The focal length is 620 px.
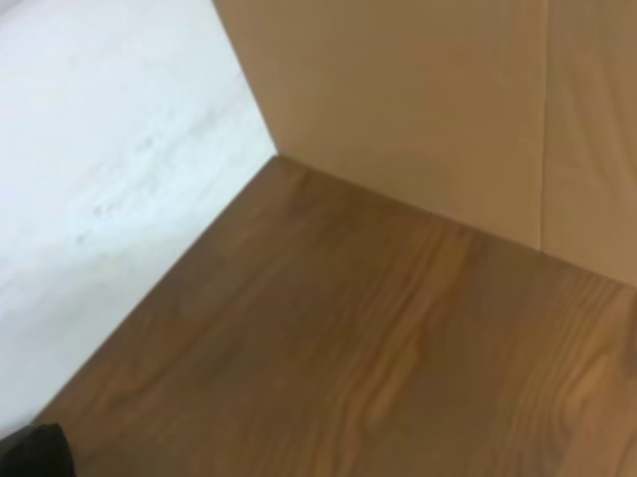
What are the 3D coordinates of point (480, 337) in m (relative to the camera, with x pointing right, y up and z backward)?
(0.179, -0.110, -0.659)

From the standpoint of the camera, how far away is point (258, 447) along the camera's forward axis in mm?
655

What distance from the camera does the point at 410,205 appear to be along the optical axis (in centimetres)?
80.1

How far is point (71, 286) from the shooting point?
73.6 centimetres

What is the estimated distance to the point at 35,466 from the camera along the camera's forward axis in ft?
0.308

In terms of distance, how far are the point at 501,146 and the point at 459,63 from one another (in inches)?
4.01

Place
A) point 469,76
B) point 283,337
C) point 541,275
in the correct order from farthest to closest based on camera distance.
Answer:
point 283,337 → point 541,275 → point 469,76

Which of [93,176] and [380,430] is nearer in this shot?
[380,430]

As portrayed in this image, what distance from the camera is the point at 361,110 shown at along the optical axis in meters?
0.711

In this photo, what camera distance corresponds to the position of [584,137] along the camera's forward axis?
525 mm

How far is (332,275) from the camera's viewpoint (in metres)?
0.765

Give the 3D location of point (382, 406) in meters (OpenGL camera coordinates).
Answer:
(0.068, -0.177, -0.644)

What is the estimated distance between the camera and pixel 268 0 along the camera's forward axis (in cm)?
66.6

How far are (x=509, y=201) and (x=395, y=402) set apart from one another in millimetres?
253

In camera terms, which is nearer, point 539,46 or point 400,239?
point 539,46

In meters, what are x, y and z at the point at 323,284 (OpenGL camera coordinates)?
(0.009, -0.057, -0.761)

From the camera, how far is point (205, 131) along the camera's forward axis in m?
0.806

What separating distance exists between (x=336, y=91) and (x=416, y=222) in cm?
19.2

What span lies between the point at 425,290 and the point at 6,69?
0.466 m

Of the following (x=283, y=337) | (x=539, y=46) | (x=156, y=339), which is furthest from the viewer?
(x=156, y=339)

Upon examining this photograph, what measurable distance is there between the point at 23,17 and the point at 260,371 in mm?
413

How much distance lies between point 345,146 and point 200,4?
23.2 cm

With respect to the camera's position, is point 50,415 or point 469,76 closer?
point 469,76
